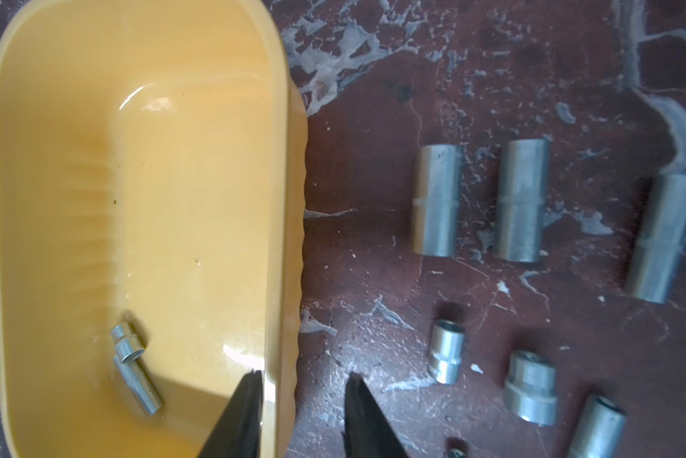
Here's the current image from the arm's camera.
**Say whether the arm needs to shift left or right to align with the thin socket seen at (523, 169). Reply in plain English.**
For alignment with the thin socket seen at (523, 169), the direction of travel is right.

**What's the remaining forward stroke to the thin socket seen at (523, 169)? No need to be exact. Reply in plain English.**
Counting only the direction the gripper points, the thin socket seen at (523, 169) is ahead of the jaw tips by 0.06 meters.

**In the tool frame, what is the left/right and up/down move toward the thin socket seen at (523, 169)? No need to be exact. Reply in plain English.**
The alignment correction needed for the thin socket seen at (523, 169) in gripper coordinates is 0.09 meters to the right and 0.05 meters up.

